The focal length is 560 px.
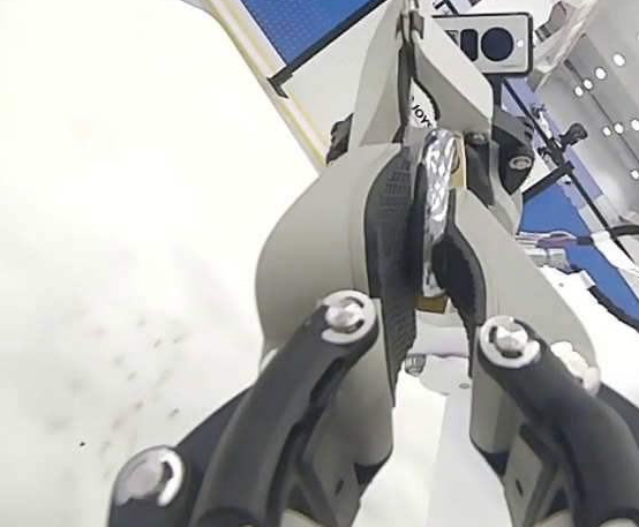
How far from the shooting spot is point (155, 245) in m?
0.377

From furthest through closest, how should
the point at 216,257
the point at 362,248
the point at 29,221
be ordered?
the point at 216,257, the point at 29,221, the point at 362,248

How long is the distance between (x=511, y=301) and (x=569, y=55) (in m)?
6.833

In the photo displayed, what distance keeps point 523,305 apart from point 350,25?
331.1 centimetres

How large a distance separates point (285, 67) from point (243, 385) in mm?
3154

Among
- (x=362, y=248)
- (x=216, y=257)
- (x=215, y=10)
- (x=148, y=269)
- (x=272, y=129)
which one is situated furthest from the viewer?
(x=215, y=10)

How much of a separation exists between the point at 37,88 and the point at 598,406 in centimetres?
37.8

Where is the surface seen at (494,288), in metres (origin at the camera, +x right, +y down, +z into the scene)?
(0.033, 0.005, 0.103)

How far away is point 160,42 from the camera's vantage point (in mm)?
552

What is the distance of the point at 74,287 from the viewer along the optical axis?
303 millimetres

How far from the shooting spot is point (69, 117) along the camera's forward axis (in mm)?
372

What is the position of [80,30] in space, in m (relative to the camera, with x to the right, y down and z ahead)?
(-0.180, -0.176, 0.437)

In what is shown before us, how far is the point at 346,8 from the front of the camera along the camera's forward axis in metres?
3.069

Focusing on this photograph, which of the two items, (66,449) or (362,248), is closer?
(362,248)

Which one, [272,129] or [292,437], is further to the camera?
[272,129]

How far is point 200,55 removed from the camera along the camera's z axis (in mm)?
620

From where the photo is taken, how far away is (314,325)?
0.290 ft

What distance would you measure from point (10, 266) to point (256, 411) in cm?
24.0

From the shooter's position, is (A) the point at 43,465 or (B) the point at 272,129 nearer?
(A) the point at 43,465

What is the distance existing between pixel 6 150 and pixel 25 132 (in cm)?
2.4

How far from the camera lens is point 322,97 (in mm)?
3264

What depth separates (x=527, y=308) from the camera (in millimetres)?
98

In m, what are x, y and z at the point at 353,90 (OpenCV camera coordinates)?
(0.189, -1.008, 3.176)
